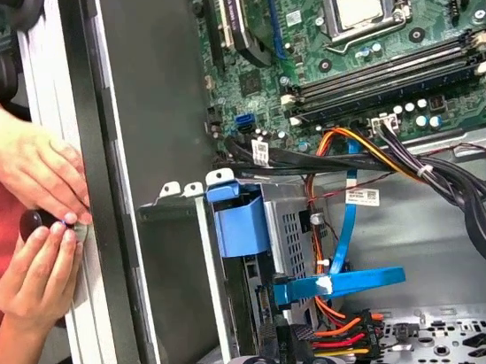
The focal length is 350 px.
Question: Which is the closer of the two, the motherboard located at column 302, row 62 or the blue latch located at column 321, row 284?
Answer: That's the blue latch.

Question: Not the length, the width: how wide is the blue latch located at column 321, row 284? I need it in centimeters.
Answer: Something like 1.0 cm.

